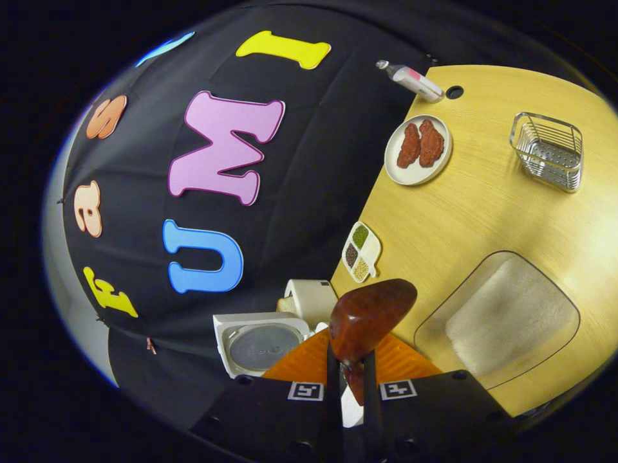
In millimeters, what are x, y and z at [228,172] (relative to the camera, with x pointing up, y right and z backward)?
(191, -241, -541)

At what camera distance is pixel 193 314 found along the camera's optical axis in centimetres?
70.4

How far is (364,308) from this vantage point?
78 millimetres

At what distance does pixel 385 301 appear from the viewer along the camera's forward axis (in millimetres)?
79

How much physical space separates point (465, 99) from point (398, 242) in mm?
450

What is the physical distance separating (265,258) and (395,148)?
0.56m

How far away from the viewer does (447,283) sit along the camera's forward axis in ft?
1.00

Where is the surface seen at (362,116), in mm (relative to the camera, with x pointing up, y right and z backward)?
(428, 152, -548)

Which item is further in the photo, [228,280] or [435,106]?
[228,280]

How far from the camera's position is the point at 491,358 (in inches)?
6.54

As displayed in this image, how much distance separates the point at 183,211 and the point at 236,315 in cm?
39.4

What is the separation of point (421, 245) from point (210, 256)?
61.3cm

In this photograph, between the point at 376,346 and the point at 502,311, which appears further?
the point at 502,311

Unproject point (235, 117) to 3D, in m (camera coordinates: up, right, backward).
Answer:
(0.367, -0.229, -0.477)

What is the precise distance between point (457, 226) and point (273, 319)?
41.6cm

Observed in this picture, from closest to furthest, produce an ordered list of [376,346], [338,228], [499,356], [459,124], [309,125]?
[376,346]
[499,356]
[459,124]
[309,125]
[338,228]

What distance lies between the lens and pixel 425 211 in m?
0.39

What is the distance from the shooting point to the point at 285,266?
2.352 ft

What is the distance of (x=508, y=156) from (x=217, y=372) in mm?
1476

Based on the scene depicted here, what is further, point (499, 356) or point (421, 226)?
point (421, 226)

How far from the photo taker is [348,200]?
0.67m

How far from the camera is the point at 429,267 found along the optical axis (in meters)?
0.35

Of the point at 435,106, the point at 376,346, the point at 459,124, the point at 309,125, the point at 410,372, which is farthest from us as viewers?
the point at 309,125
